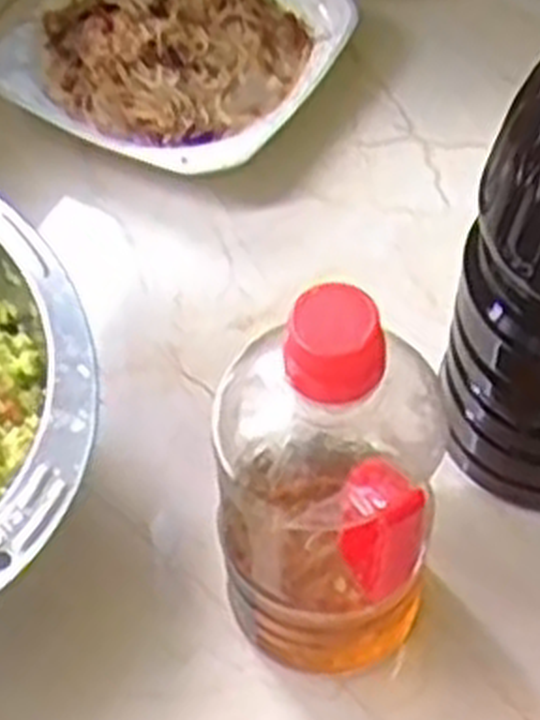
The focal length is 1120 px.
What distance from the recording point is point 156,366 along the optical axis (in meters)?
0.63

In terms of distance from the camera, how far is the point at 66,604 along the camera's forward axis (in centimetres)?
55.2

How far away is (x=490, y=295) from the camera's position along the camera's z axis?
0.47 m

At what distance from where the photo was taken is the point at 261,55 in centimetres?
72.9

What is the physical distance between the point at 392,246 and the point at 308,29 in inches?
6.89

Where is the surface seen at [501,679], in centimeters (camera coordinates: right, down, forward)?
(11.0, 15.2, 52.4)

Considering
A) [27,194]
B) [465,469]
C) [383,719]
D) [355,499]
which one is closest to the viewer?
[355,499]

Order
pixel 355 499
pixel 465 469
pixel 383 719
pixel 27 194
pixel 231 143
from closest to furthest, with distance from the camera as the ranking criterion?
pixel 355 499 < pixel 383 719 < pixel 465 469 < pixel 231 143 < pixel 27 194

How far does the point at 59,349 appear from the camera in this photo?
507 mm

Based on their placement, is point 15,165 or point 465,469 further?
point 15,165

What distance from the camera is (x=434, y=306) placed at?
2.118 feet

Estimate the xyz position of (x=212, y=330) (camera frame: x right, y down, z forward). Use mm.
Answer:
(-32, -16, 645)

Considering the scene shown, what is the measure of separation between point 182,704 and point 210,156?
12.25 inches

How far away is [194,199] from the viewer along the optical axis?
0.70 m

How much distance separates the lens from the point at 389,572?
0.45 m

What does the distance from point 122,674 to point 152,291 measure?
0.753ft

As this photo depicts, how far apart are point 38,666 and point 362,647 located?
0.15 meters

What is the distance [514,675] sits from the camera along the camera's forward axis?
524 mm

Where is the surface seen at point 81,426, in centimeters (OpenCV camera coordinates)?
(-8.1, 2.9, 48.8)

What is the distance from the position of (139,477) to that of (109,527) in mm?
32

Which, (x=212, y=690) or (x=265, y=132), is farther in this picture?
(x=265, y=132)

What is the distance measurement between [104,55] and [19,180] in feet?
0.32

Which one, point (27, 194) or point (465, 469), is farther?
point (27, 194)
